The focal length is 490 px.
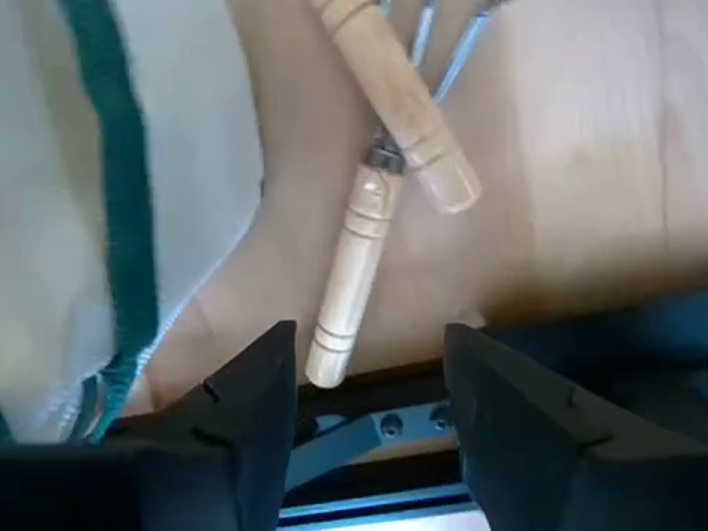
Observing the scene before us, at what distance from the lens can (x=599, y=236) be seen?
0.189m

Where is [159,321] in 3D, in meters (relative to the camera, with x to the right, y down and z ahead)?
(-0.040, 0.012, 0.098)

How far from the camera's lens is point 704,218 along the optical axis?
184 millimetres

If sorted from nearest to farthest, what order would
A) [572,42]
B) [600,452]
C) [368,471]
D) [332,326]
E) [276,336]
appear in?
[600,452], [276,336], [572,42], [332,326], [368,471]

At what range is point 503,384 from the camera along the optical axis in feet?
0.260

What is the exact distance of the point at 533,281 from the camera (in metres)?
0.198

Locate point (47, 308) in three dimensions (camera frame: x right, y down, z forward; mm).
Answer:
(-47, 7, 72)

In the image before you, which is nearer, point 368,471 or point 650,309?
point 650,309

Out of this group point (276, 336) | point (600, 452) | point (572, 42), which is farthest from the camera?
point (572, 42)

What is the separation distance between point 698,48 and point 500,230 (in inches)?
3.28

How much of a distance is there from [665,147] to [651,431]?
14.4cm

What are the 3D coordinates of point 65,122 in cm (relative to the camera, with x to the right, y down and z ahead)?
(-4.6, -2.3, 7.5)

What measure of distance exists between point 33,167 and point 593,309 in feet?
0.650

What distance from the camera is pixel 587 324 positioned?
0.586 ft

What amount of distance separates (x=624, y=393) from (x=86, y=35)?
17.7cm

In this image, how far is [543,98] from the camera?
16.8 centimetres

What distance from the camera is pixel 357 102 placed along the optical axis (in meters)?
0.170

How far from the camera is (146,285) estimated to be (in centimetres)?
9.1

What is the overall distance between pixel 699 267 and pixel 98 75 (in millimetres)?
212

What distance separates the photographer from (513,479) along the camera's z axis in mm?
77

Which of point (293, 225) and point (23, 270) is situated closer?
point (23, 270)

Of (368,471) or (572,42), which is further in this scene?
(368,471)

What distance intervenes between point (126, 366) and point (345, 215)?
104 mm
